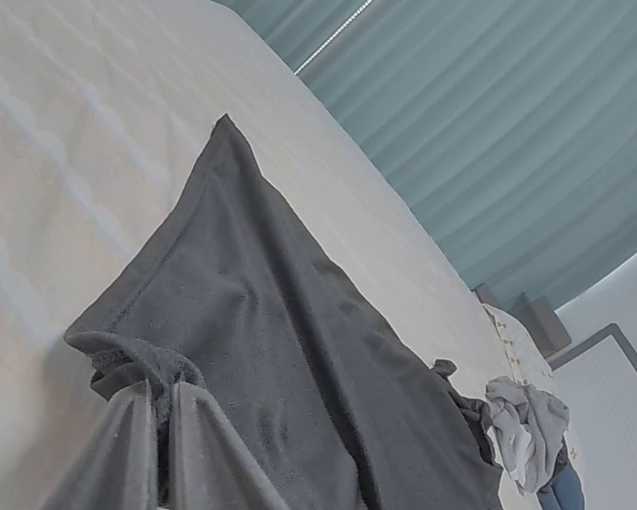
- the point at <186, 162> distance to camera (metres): 0.301
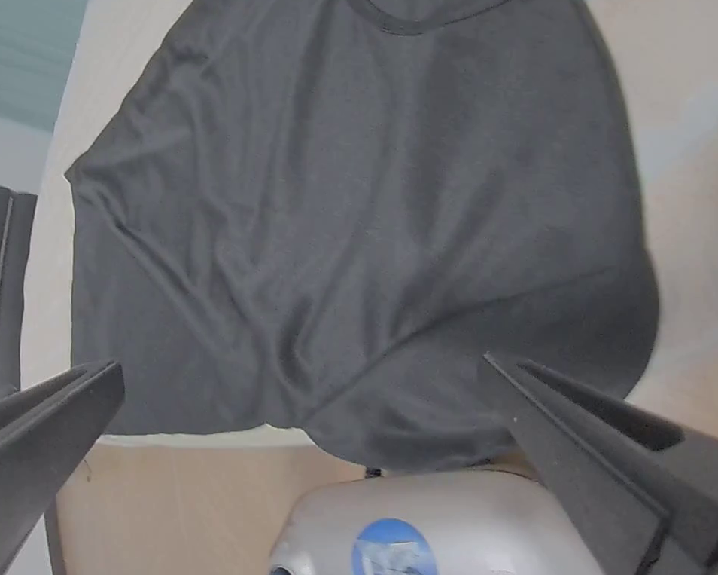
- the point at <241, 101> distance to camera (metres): 0.256
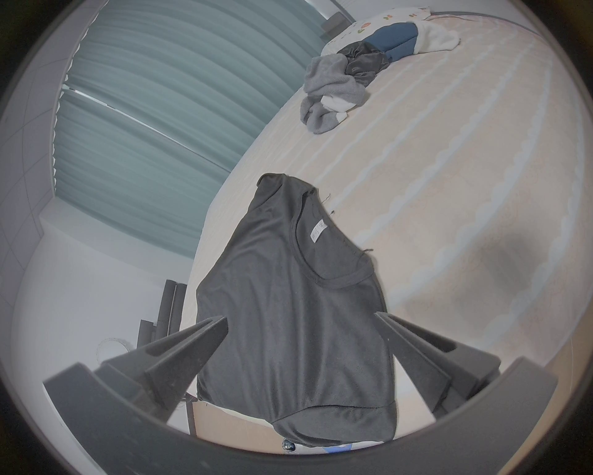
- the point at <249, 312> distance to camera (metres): 0.282
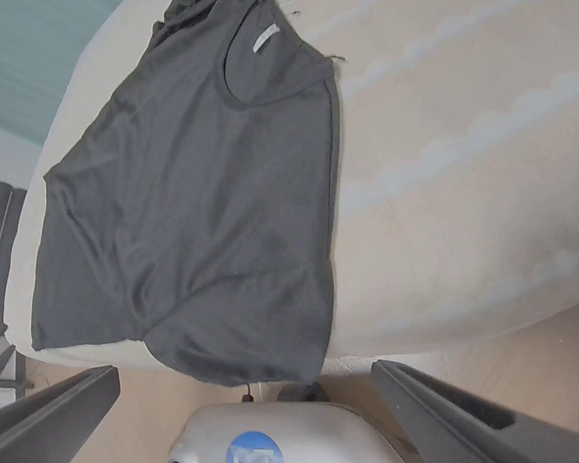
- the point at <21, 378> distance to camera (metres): 1.298
